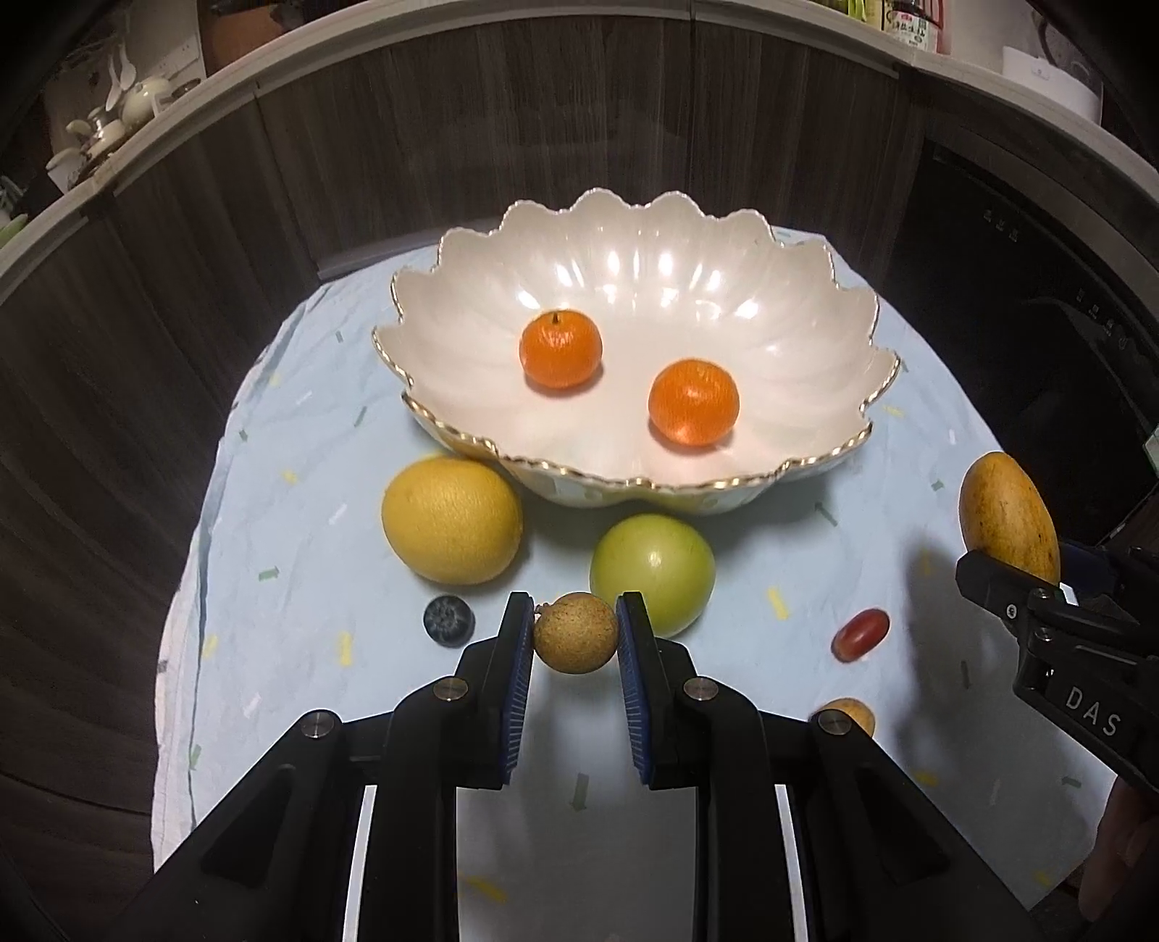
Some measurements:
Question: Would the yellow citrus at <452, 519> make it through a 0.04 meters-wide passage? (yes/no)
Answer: No.

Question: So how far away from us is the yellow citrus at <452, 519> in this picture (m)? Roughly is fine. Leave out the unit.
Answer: 0.16

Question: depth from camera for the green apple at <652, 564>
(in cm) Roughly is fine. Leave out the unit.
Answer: 15

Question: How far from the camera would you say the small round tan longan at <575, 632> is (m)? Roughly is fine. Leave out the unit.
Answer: 0.10

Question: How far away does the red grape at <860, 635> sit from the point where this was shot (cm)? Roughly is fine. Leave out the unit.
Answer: 15

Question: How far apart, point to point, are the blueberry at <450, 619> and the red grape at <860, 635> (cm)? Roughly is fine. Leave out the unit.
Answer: 17

